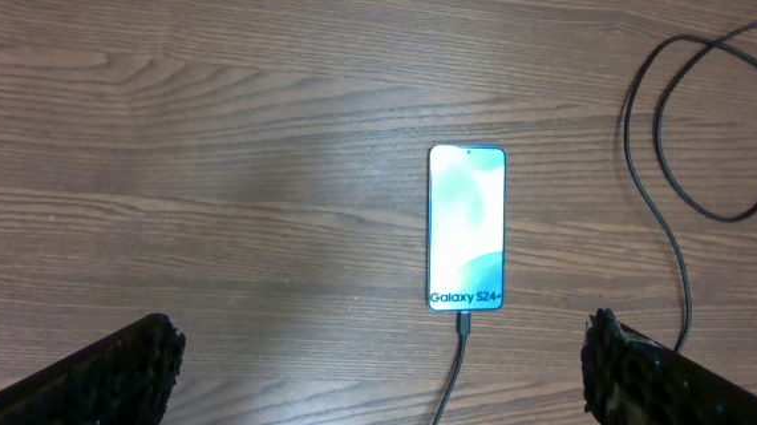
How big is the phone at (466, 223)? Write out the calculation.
Real size: about 15.7 cm
Edge pixels: (465, 310), (467, 147)
Size in pixels = sqrt((467 - 465)^2 + (310 - 147)^2) = 163 px
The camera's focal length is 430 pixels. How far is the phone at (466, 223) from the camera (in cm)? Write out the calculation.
Depth = focal length * real size / size in pixels = 430 * 15.7 / 163 = 41.4 cm
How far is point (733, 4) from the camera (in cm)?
46.5
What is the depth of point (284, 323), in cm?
39.9
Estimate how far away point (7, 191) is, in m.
0.37
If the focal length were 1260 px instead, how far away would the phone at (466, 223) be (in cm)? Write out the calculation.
Depth = focal length * real size / size in pixels = 1260 * 15.7 / 163 = 121.4 cm
